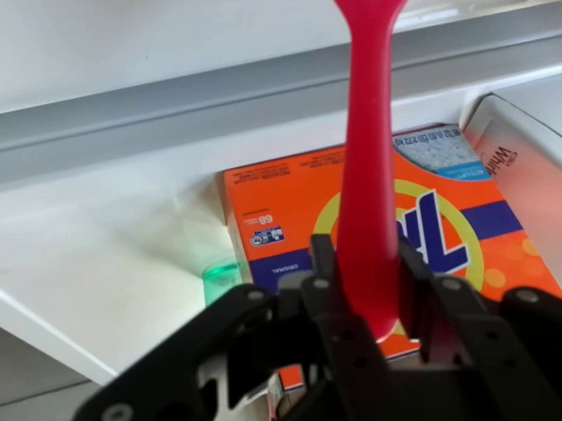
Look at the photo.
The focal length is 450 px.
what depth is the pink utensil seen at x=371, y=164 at 14.9cm.
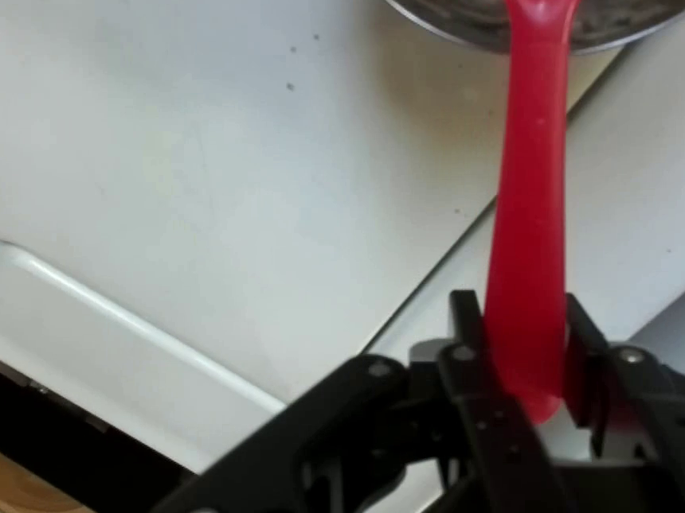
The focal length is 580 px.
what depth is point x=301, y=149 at 24.0cm.
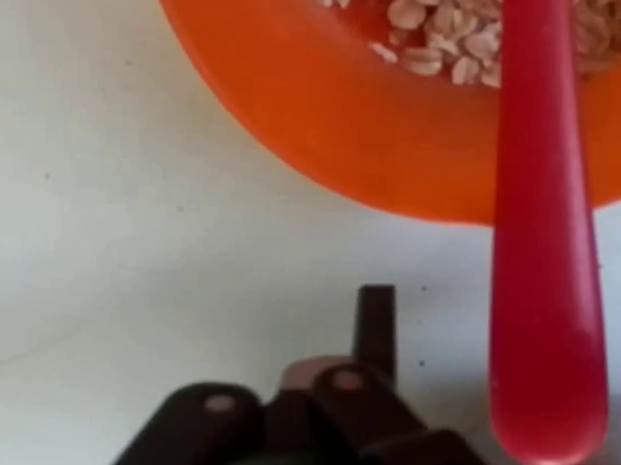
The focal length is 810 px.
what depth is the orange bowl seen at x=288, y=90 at 16.6cm.
